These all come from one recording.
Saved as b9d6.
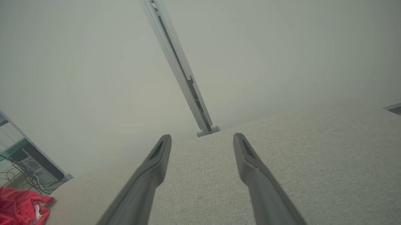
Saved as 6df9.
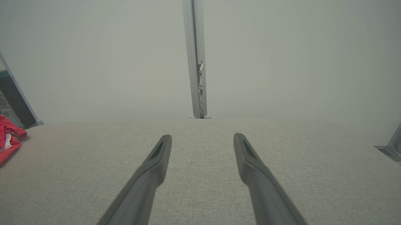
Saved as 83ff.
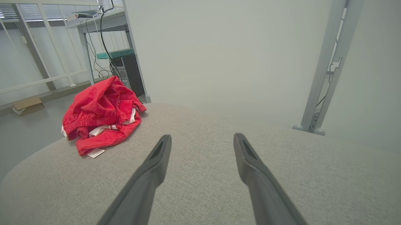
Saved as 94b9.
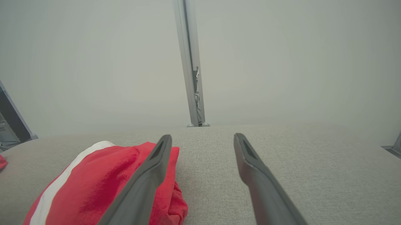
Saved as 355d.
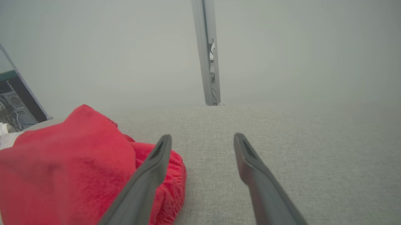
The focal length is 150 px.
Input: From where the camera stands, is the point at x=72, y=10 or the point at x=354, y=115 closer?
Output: point at x=354, y=115
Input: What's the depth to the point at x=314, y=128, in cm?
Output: 26.2
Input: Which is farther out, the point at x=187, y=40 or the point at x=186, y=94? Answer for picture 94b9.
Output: point at x=186, y=94
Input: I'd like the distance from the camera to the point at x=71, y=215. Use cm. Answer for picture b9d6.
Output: 36.5
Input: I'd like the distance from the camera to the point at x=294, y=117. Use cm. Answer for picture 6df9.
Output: 72.9
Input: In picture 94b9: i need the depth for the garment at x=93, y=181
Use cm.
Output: 15.4
